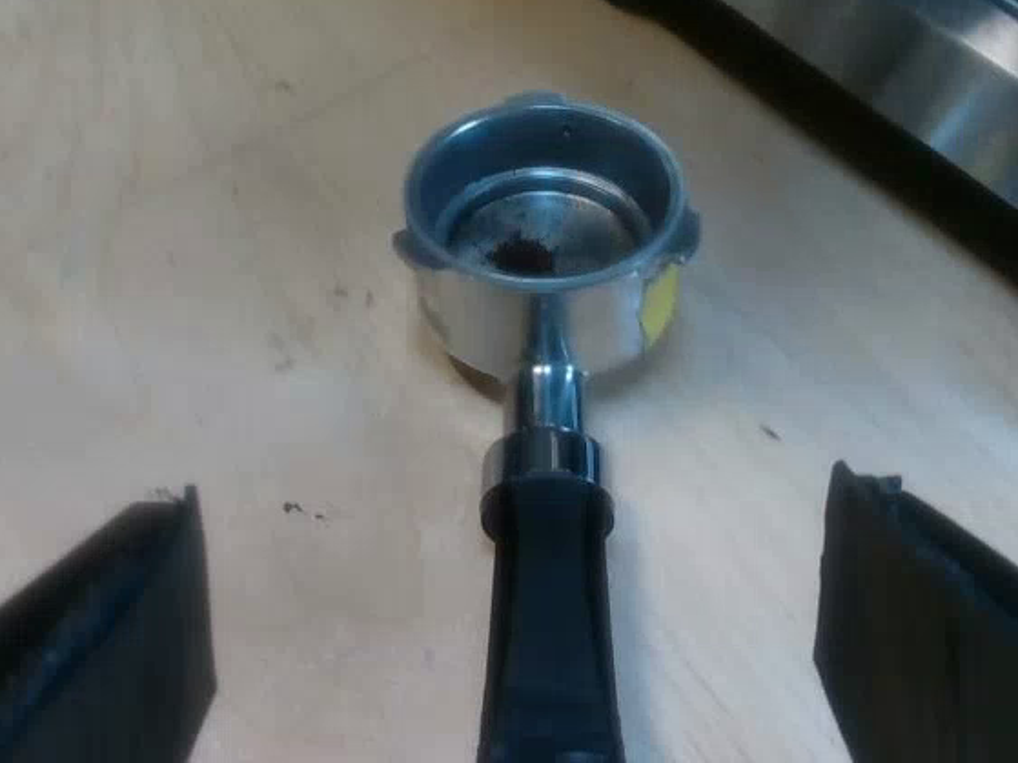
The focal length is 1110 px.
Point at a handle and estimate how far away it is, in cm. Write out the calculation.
Pixel: (552, 709)
Edge pixels: (492, 619), (609, 619)
Apparent span = 609 − 492 = 117 px
Real span ≈ 2.0 cm
Distance from the camera = focal length × real span ÷ apparent span = 1110 × 2.0 ÷ 117 = 19.0 cm
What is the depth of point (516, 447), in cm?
21.7
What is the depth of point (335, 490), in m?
0.234
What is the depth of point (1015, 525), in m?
0.241
